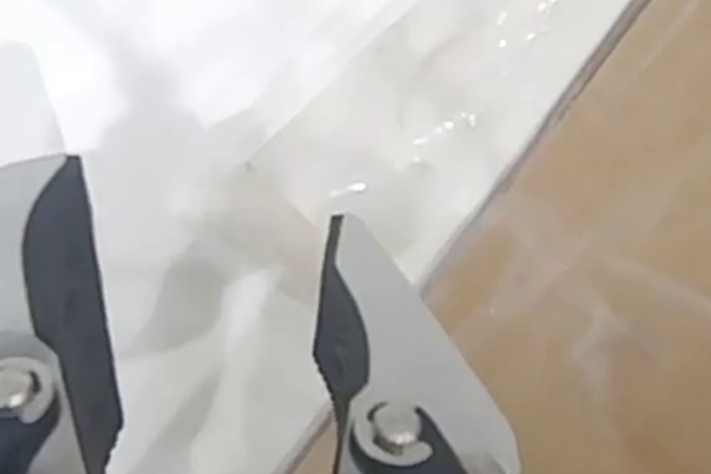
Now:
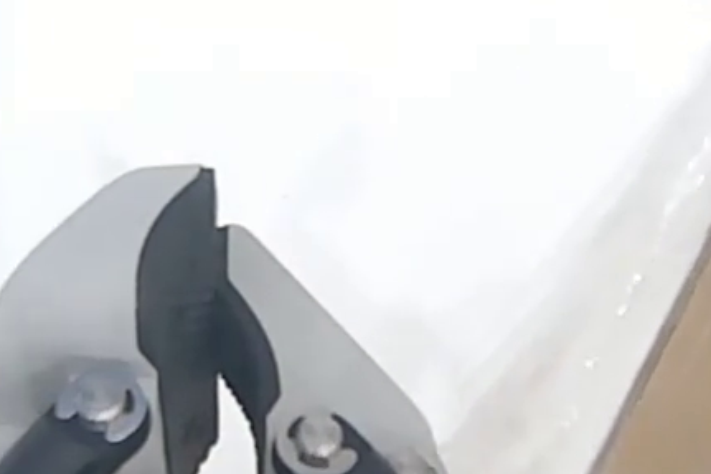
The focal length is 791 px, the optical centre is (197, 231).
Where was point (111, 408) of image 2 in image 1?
moved
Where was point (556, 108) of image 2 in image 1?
out of view
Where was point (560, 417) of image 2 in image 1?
[466, 108]
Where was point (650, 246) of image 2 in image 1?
out of view
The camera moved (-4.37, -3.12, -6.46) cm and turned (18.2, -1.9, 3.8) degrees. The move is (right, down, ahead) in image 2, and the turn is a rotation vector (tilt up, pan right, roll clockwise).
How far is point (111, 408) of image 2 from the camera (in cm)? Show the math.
In image 1: it moved, so can't triangulate
Estimated depth ≈ 8.8 cm
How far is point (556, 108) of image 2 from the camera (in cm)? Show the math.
In image 1: out of view, so can't triangulate
Estimated depth ≈ 22.7 cm
